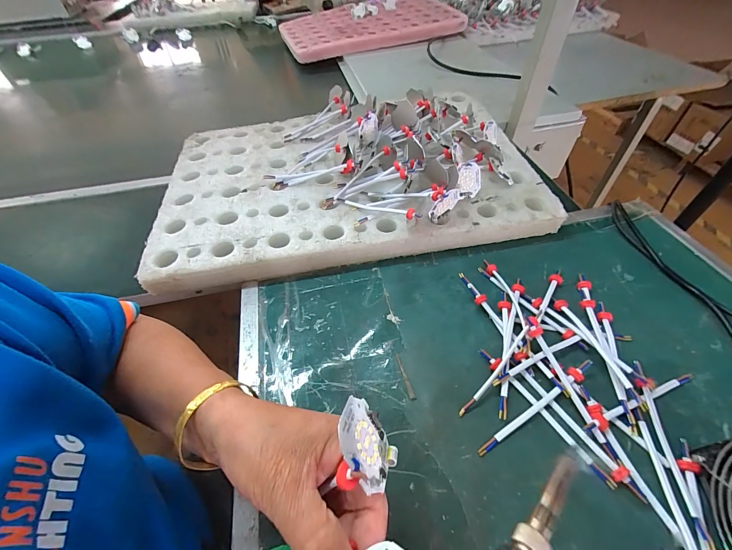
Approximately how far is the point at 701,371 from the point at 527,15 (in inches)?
49.30

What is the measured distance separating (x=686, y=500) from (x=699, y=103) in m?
2.262

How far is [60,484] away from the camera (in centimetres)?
17.4

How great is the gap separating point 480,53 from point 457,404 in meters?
1.122

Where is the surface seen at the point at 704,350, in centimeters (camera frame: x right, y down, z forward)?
(34.8, 7.7, 32.5)

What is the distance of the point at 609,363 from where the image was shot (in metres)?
0.303

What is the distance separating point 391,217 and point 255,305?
206 mm

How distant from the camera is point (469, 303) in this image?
1.218 ft

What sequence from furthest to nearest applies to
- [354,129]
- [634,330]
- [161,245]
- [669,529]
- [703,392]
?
[354,129] > [161,245] > [634,330] > [703,392] > [669,529]

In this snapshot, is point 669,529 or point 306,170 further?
point 306,170

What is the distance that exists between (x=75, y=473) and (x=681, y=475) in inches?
16.84

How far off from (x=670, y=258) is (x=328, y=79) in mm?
923

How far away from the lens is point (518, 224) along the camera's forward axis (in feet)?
1.369

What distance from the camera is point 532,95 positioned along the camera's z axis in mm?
557

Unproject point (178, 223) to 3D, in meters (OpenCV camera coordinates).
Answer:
(-0.259, -0.071, 0.437)

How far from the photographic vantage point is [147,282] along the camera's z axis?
1.227ft

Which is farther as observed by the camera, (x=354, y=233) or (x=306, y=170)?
(x=306, y=170)

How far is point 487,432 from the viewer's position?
0.279 m

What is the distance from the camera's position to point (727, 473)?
0.229m

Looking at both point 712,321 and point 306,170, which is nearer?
point 712,321

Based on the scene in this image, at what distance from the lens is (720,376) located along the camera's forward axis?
0.307 m

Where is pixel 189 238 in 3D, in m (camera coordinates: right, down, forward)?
(-0.229, -0.047, 0.411)

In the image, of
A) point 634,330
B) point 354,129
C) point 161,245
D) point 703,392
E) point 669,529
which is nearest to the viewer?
point 669,529
